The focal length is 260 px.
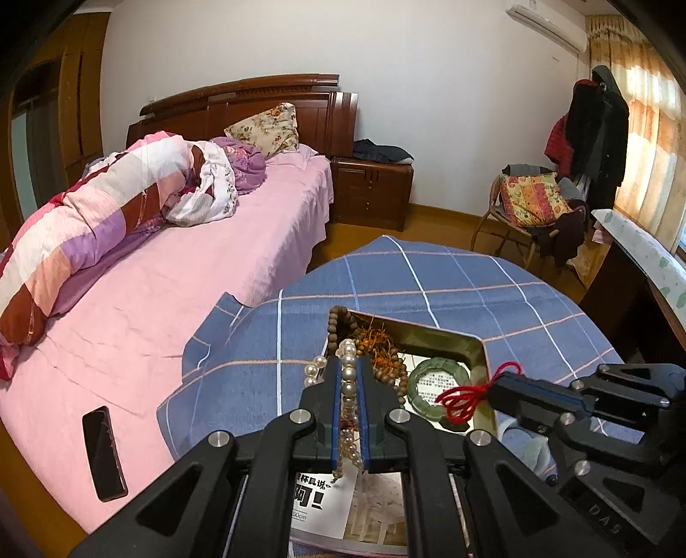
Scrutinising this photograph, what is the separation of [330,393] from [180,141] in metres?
1.062

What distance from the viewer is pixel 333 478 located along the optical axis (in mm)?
163

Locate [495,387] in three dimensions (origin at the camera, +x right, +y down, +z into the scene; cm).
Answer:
(7.6, 4.6, 11.3)

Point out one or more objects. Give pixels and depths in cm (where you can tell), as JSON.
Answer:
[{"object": "pearl necklace", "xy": [349, 377]}, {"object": "black phone", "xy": [104, 453]}, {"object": "blue plaid cloth", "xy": [429, 279], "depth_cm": 36.3}, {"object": "green jade bangle", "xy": [437, 387]}, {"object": "red string cord", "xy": [466, 396]}, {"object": "metal tin", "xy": [479, 347], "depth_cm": 23.1}]

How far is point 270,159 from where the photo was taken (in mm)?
1379

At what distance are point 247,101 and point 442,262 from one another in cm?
185.1

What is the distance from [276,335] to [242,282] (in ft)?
1.156

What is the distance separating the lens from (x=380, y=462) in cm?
6.5

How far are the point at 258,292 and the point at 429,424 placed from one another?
0.566 meters

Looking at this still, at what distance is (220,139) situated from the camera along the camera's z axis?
3.330 ft

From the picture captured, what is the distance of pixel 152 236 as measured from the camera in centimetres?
69.7

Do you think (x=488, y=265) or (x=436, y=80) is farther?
(x=436, y=80)

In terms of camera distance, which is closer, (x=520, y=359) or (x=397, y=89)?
(x=520, y=359)

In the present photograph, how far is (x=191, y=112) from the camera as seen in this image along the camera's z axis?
1.389 metres

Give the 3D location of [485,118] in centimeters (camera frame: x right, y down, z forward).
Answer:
(111.2, -140.7, 151.7)

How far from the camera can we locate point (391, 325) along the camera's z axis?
0.247 metres

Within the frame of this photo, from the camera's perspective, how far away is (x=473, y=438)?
6.4cm

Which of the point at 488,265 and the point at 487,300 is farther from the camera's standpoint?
the point at 488,265
